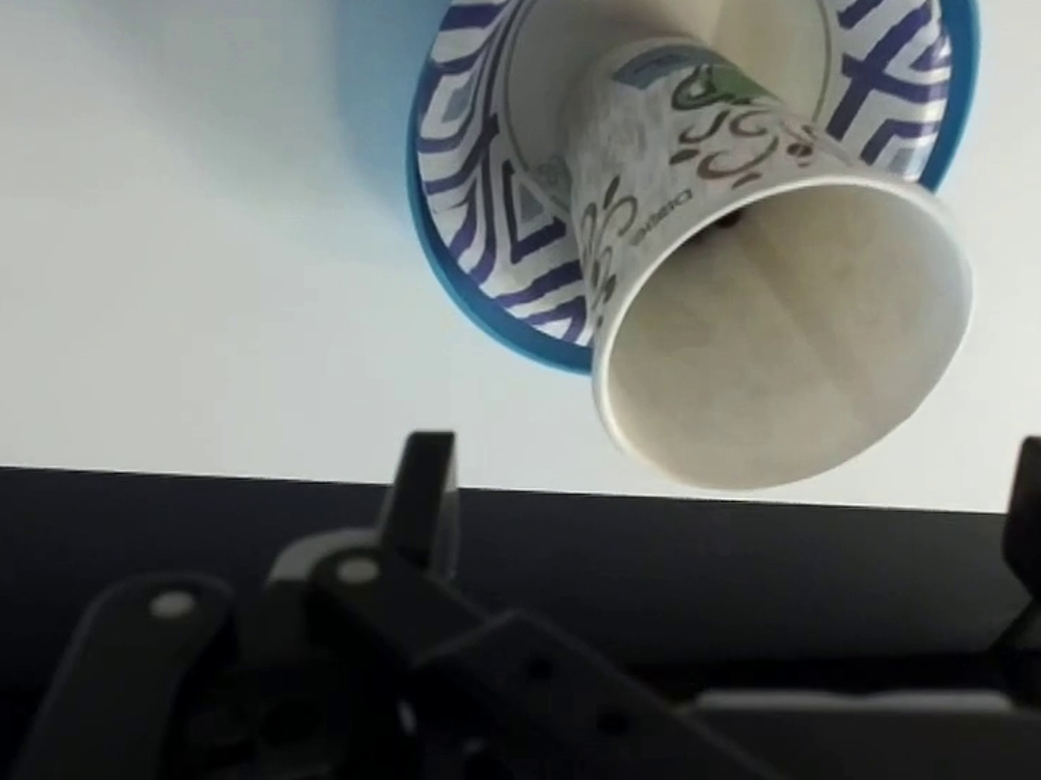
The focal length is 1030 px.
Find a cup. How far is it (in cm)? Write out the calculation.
Pixel: (775, 263)
Edge pixels: (748, 77), (802, 478)
Size in pixels = √((802 − 748)² + (478 − 77)²) = 405 px
Real size ≈ 10.0 cm
Depth = focal length × real size / size in pixels = 1030 × 10.0 / 405 = 25.4 cm
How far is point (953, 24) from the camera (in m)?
0.296
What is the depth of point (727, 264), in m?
0.296
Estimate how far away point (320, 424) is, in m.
0.416
